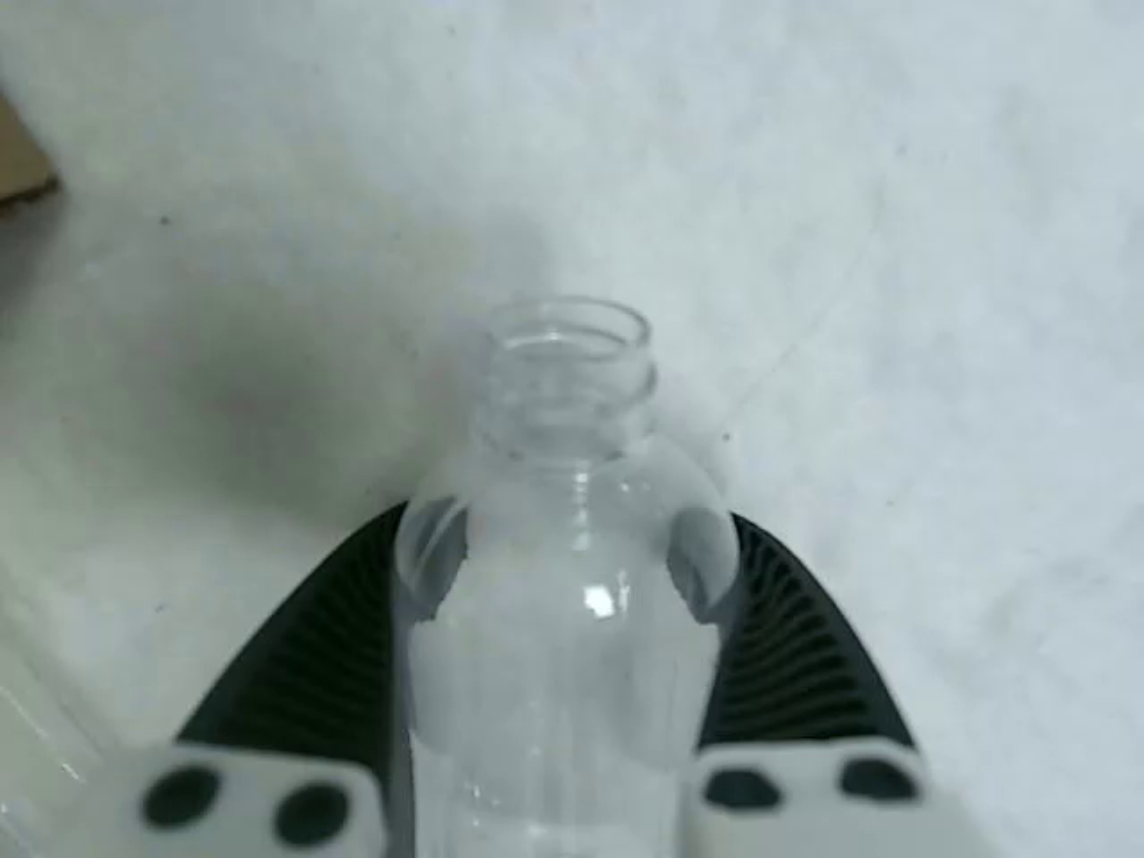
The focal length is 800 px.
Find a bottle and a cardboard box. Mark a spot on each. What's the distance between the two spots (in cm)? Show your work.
Bottle: pixel (565, 549), depth ≈ 12.0 cm
Cardboard box: pixel (25, 168), depth ≈ 11.2 cm
Difference in the image plane ≈ 9.2 cm
Depth difference = 12.0 - 11.2 = 0.8 cm
Straight-line distance = sqrt(difference in the image plane^2 + depth difference^2) = sqrt(9.2^2 + 0.8^2) = 9.2 cm
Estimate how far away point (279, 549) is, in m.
0.141
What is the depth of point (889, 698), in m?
0.093
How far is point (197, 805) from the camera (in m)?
0.072
